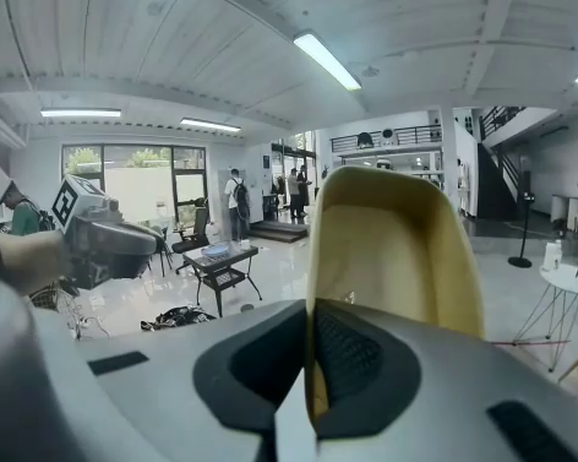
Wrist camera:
I want to know how far the spot at pixel x=202, y=222 is from the camera. (Unit: metres) Tell me briefly.
Close to 3.02 m.
Which sits closer to the camera, the spot at pixel x=420, y=132 or the spot at pixel x=277, y=257, in this frame? Answer in a sentence.
I'd say the spot at pixel x=277, y=257.
Can you tell how far the spot at pixel x=289, y=226 is from the camera? (Unit: metres) Tell me briefly.
4.97 m from the camera.
Of the spot at pixel x=197, y=204 and the spot at pixel x=228, y=213, is the latter farther from the camera? (yes/no)
yes
Can you estimate how far the spot at pixel x=202, y=222 is from the spot at pixel x=197, y=204? (Unit: metres) Answer in a sentence.
They're about 0.44 m apart.
camera to the spot at pixel x=473, y=168 distance pls
(Unit: metres) Answer in a sentence.
The spot at pixel x=473, y=168 sits about 3.07 m away.
Q: distance between the spot at pixel x=277, y=257 and the spot at pixel x=473, y=168? (Unit: metres) Tell me briefly.
Straight line: 5.16 m.
